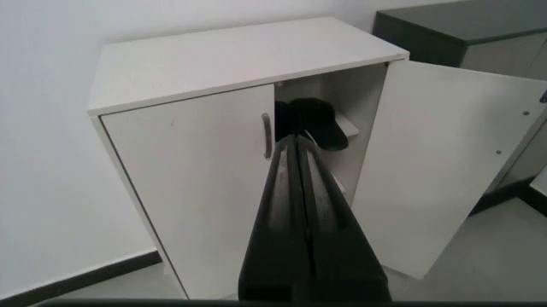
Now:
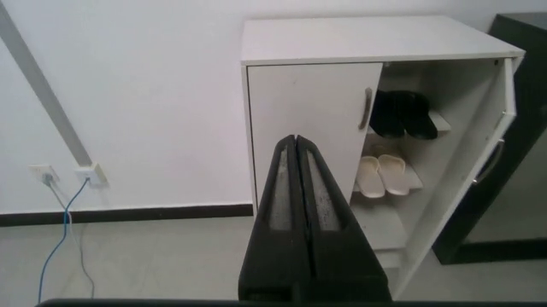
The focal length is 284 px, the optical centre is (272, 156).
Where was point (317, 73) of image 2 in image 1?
[198, 108]
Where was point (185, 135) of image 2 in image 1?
[67, 191]
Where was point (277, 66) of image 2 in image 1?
[142, 108]
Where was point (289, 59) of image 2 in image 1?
[156, 97]
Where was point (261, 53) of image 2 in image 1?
[118, 94]
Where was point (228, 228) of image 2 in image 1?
[154, 280]
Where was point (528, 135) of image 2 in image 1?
hidden
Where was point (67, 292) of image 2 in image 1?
out of view
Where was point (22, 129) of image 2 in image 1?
out of view
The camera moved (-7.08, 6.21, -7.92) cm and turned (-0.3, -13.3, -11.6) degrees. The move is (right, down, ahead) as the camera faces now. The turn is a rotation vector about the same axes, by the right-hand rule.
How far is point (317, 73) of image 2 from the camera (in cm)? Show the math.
In image 1: (198, 108)
Lens distortion: small
With the camera's turn undone = (198, 108) rotated by (0.3, 13.3, 11.6) degrees = (276, 101)
Shift in x = 276 - 317 = -41 px
Pixels from centre = 276 - 272 = 4 px
Depth = (focal length * move right - pixels from centre * move ahead) / shift = (284 * (-7.08) - 4 * (-7.92)) / (-41) = (-2010.72 - (-31.68)) / (-41) = -1979.04 / (-41) = 48.3 cm
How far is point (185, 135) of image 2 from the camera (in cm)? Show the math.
In image 1: (67, 191)
Lens distortion: small
With the camera's turn undone = (67, 191) rotated by (0.3, 13.3, 11.6) degrees = (152, 155)
Shift in x = 152 - 185 = -33 px
Pixels from centre = 152 - 272 = -120 px
Depth = (focal length * move right - pixels from centre * move ahead) / shift = (284 * (-7.08) - (-120) * (-7.92)) / (-33) = (-2010.72 - 950.4) / (-33) = -2961.12 / (-33) = 89.7 cm
